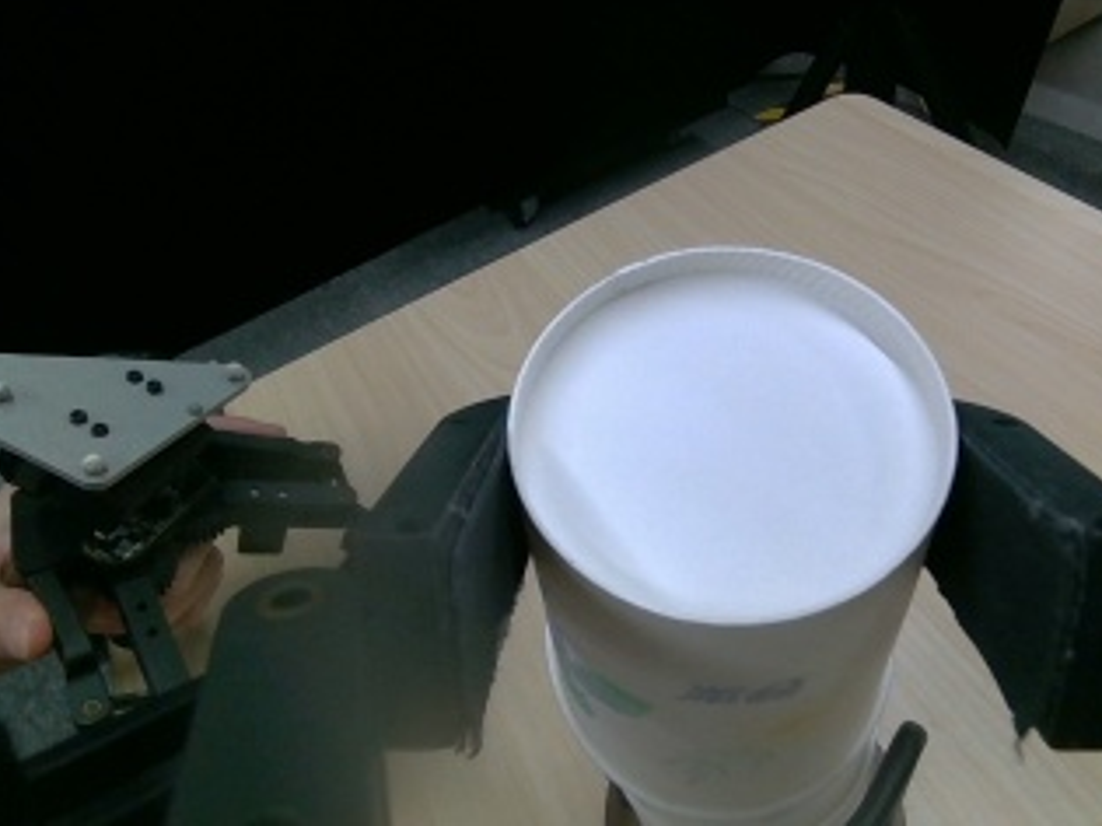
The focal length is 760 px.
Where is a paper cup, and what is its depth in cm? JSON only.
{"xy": [729, 414], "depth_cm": 8.7}
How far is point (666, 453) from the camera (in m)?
0.084
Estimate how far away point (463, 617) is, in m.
0.071
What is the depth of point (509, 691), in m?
0.324
